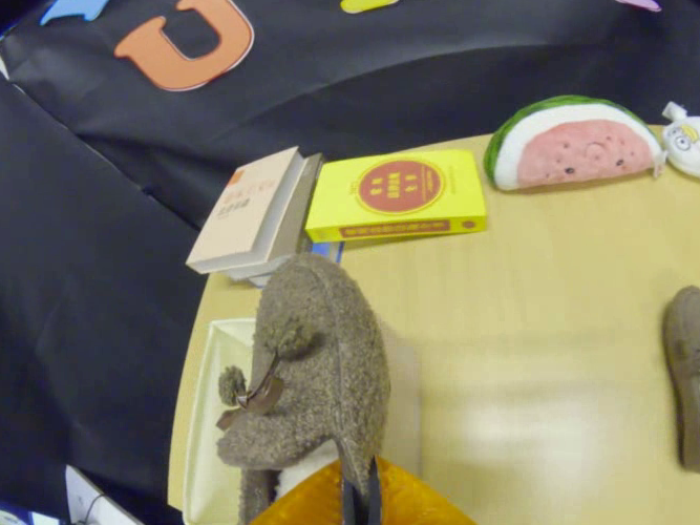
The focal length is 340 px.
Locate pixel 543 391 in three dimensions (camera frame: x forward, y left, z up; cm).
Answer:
(29.1, -20.5, -15.0)

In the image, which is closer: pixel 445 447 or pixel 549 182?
pixel 445 447

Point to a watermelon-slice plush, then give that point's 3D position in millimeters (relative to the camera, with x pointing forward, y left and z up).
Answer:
(571, 143), at (378, -306, 212)

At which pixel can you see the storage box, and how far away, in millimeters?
[209,431], 277 millimeters

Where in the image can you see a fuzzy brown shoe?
(311, 368)

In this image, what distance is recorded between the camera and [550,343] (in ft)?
1.06

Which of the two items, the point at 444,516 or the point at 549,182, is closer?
the point at 444,516

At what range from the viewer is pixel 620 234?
0.37 m

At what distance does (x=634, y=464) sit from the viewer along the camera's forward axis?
7.22 inches

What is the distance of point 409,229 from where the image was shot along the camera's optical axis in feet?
1.57

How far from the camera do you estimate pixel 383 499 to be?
8.7 centimetres

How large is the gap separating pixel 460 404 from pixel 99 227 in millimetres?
1002

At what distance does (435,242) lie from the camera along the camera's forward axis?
0.49 meters

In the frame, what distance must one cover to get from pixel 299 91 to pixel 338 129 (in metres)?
0.14

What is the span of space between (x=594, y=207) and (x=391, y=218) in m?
0.32

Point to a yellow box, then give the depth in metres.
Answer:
(397,195), 0.495 metres

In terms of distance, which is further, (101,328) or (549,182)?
(101,328)

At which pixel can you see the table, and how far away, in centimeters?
(552,347), 32.0 centimeters

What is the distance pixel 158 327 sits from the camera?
35.90 inches

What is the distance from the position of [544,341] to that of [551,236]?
181 mm

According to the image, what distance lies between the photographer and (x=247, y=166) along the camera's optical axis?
26.62 inches

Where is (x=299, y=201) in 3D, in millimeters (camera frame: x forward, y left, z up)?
(552, 84, 119)
